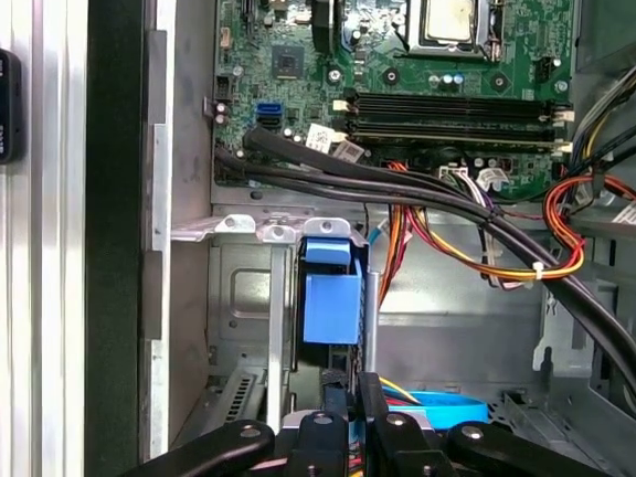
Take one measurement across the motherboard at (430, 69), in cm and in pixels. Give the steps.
Physical span ≈ 24.5 cm
Opposite edges: (216, 64), (569, 73)
Span in pixels = √((569 − 216)² + (73 − 64)²) = 353 px
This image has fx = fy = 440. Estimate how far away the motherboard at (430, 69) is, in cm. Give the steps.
Distance = focal length × physical span ÷ span in pixels = 440 × 24.5 ÷ 353 = 30.5 cm
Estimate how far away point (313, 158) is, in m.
0.232
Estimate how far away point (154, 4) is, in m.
0.148
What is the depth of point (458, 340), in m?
0.326
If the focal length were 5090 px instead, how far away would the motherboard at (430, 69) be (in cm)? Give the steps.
Distance = focal length × physical span ÷ span in pixels = 5090 × 24.5 ÷ 353 = 353.3 cm
